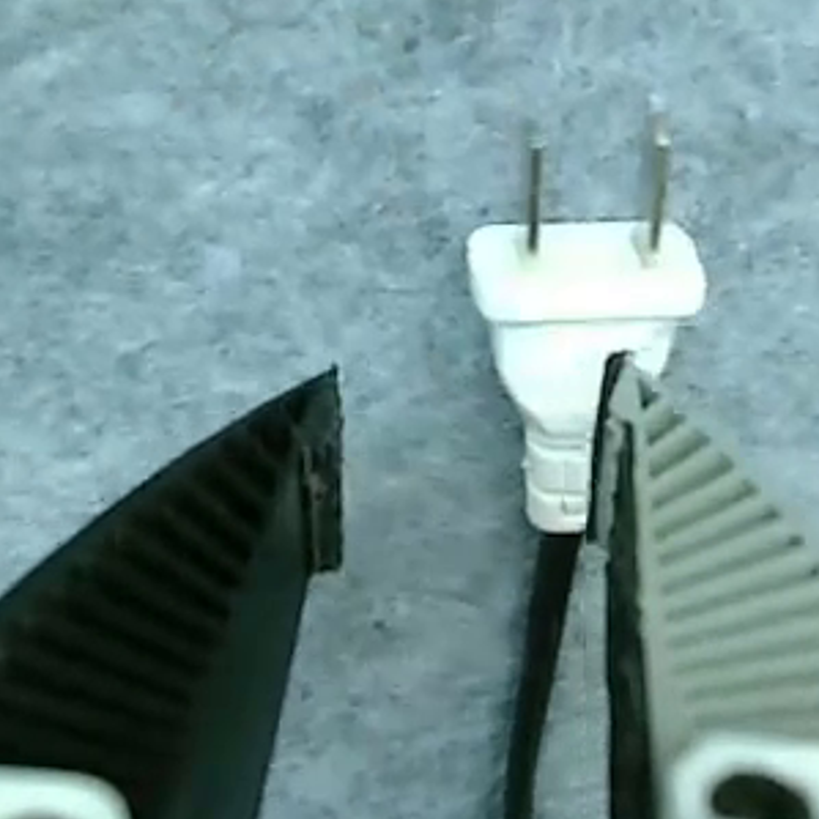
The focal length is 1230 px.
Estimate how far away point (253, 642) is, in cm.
10.1
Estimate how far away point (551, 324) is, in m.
0.13
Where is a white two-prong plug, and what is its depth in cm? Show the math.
Position in the image: (571, 294)
Endpoints: (495, 351), (702, 299)
Size in pixels = √((702 - 495)² + (351 - 299)²) = 213 px
Physical size ≈ 2.2 cm
Depth = focal length · physical size / size in pixels = 1230 · 2.2 / 213 = 12.7 cm
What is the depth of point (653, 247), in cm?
12.8
